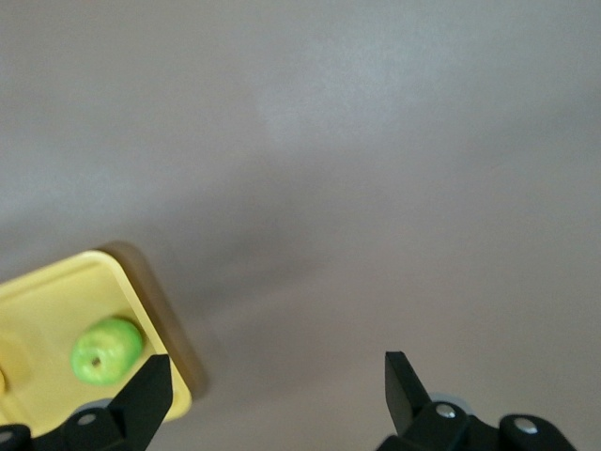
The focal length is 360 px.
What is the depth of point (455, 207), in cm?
44.9
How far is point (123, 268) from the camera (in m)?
0.486
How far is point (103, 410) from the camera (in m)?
0.108
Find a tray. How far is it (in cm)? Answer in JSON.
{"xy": [42, 305], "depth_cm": 50.2}
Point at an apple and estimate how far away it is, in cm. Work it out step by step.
Location: (106, 349)
Endpoints: (85, 331), (127, 373)
Size in the image = sqrt((127 - 85)^2 + (373 - 331)^2) = 59 px
Physical size: about 7.4 cm
Distance from the camera = focal length * physical size / size in the image = 360 * 7.4 / 59 = 45.2 cm
